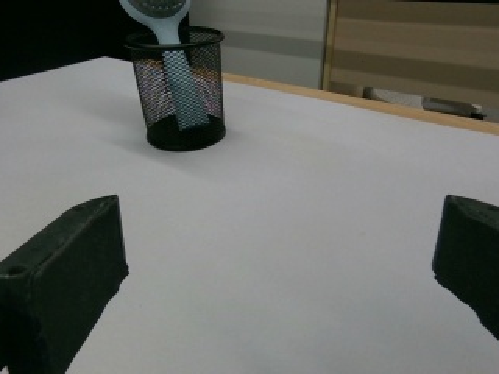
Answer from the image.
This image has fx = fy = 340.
Tell me the distance from the viewpoint to the cup @ x=178, y=70. Report lengths in centimetres.

28.7 centimeters

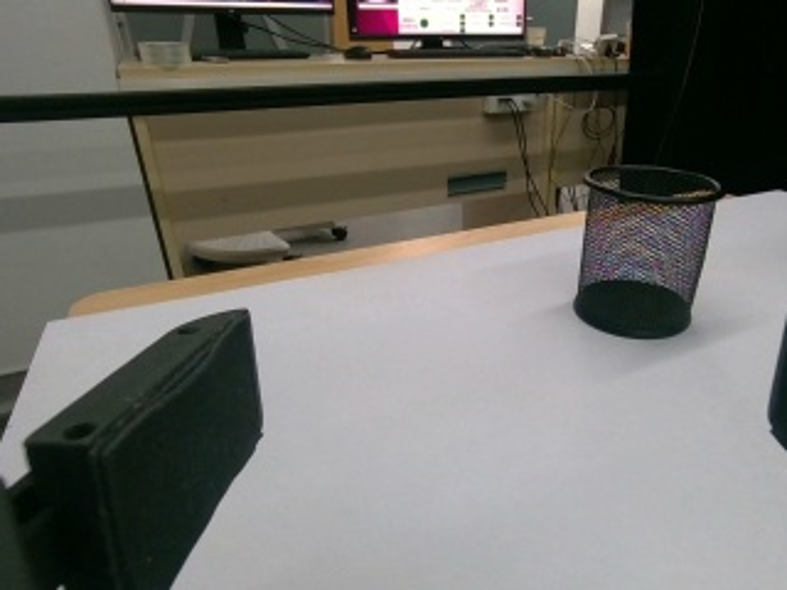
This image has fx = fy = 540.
Tell me the distance from the viewpoint to the cup @ x=650, y=202. Report lengths in centimetres.

31.7 centimeters

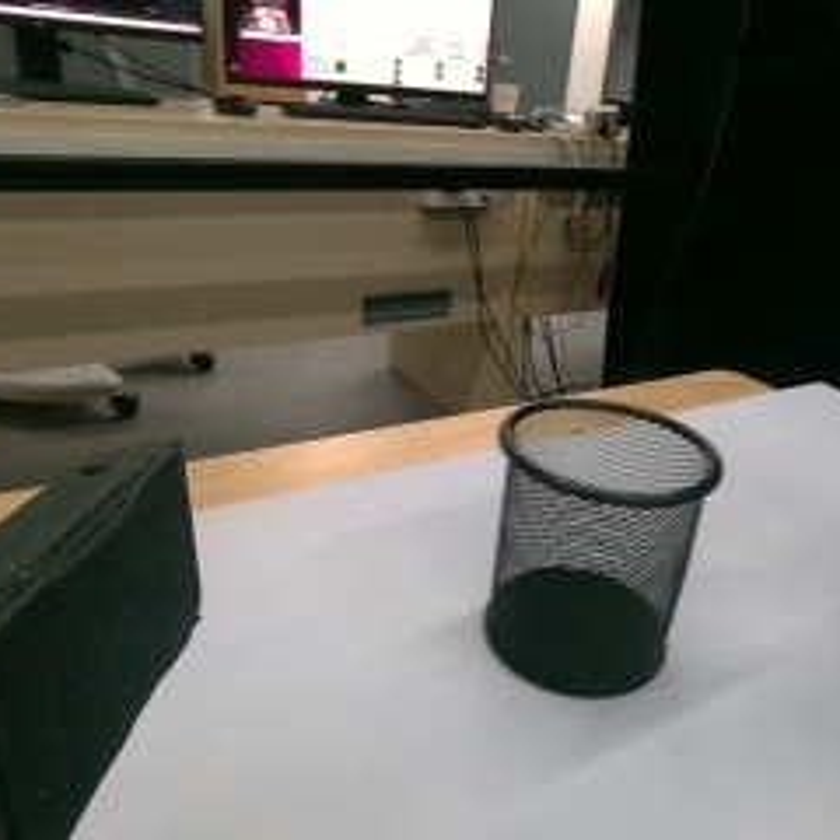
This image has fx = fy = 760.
Tell me the distance from the viewpoint to the cup @ x=614, y=467. Report lengths in centimetres.

34.4 centimeters

